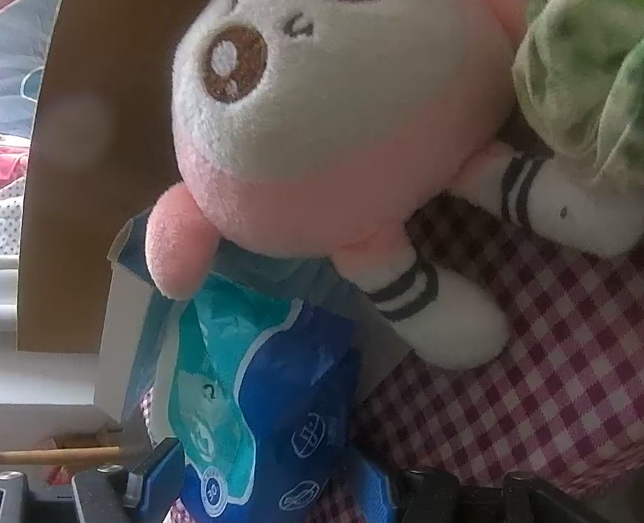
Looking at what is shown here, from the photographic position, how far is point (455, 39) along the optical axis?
89 millimetres

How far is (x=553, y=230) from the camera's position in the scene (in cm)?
9.1

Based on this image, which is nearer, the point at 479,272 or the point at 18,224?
the point at 479,272

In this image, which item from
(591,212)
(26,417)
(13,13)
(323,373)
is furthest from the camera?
(13,13)

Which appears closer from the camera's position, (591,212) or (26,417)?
(591,212)

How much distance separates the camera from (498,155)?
10.5 centimetres

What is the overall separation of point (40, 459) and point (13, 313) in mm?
502

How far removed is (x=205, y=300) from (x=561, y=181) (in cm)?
11.4

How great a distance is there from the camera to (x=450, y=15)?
9.1 cm

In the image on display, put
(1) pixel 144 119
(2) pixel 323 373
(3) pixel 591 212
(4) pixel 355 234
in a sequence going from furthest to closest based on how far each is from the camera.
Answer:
(1) pixel 144 119
(2) pixel 323 373
(4) pixel 355 234
(3) pixel 591 212

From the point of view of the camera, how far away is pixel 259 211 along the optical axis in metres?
0.107

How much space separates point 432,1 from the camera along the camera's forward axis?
0.091m

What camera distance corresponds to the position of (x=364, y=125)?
92mm

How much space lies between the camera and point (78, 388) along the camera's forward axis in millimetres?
1076

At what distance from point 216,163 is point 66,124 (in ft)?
0.316

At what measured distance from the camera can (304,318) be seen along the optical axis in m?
0.142

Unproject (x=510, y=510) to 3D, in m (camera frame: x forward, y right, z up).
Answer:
(0.070, 0.036, -0.043)

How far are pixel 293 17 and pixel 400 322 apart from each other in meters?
0.078

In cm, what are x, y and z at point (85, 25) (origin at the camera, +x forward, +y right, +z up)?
(13.1, -7.8, 8.7)

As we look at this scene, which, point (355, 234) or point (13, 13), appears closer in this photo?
point (355, 234)

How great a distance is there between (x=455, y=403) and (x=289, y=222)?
0.069 m

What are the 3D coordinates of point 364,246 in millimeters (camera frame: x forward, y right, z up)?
(113, 10, 4)

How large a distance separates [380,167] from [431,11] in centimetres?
3.8
